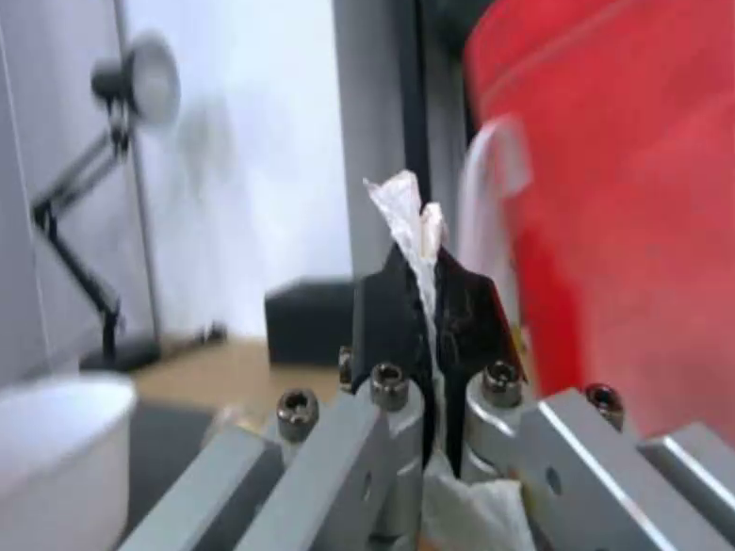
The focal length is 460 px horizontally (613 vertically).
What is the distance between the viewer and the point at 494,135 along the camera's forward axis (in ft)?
0.706

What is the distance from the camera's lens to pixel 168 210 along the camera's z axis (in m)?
1.043

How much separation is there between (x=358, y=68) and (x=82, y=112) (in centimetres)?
68.1

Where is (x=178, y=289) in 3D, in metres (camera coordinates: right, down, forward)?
(-0.431, 0.024, 1.057)

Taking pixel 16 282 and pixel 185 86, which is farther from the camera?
pixel 16 282

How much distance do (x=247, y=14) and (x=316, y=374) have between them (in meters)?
0.535

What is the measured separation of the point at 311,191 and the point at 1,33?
3.103 feet

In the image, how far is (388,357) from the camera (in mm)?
101

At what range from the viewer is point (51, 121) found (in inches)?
44.30

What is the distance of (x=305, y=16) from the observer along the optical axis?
2.691 ft

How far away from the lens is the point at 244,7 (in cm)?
88.1

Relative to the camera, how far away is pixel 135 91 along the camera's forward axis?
766 millimetres

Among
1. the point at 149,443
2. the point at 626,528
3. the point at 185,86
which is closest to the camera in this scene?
the point at 626,528

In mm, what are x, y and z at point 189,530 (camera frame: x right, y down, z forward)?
(-25, 27, 65)

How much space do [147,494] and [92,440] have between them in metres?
0.147

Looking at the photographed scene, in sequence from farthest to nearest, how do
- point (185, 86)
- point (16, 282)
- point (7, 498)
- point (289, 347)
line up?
point (16, 282) → point (185, 86) → point (289, 347) → point (7, 498)

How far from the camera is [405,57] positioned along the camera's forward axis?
854 mm

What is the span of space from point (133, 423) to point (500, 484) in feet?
2.209

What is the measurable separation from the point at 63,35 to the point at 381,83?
0.756 metres

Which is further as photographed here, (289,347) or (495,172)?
(289,347)

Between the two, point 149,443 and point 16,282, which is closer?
point 149,443

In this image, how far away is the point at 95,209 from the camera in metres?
1.090

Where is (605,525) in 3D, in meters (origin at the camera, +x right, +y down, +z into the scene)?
(0.035, 0.027, 0.067)
